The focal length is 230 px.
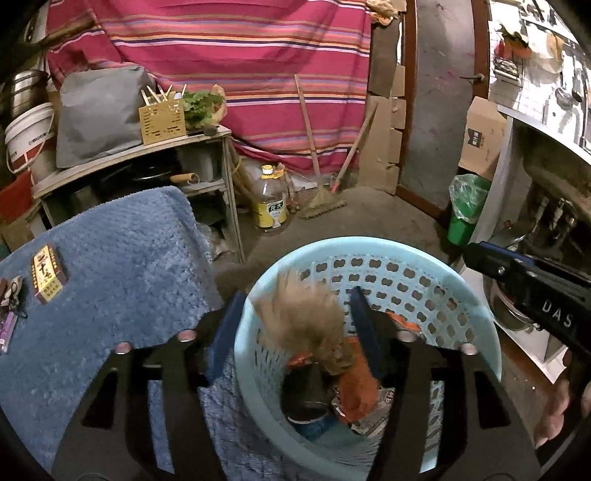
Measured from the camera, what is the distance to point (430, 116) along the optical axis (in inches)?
43.37

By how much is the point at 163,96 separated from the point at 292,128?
30.84 inches

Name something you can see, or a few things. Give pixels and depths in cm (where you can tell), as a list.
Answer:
- orange wrapper (358,392): 25.9 cm
- green bin (465,207): 73.7 cm
- cluttered shelf (148,148): 56.4 cm
- small yellow-brown box (48,274)
- blue towel (122,252): 23.2 cm
- light-blue perforated basket (369,248): 26.7 cm

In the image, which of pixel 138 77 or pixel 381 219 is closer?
pixel 138 77

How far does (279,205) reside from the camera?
3.585ft

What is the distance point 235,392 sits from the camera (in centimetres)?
12.6

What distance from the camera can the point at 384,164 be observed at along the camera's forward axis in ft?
4.996

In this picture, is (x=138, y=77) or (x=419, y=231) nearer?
(x=138, y=77)

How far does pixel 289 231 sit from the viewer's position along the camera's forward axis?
118.2cm

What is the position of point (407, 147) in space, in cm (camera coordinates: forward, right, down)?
(133.9, 76.5, -59.7)

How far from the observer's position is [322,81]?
3.709ft

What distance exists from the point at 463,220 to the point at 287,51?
3.939 feet

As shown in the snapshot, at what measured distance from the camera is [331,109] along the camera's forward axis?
1246 mm

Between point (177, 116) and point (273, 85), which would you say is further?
point (273, 85)

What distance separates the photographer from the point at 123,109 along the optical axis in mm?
504

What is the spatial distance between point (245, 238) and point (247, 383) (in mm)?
1013

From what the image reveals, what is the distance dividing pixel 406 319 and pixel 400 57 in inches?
63.53

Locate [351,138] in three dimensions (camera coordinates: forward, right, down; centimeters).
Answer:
(141.9, 37.9, -66.0)
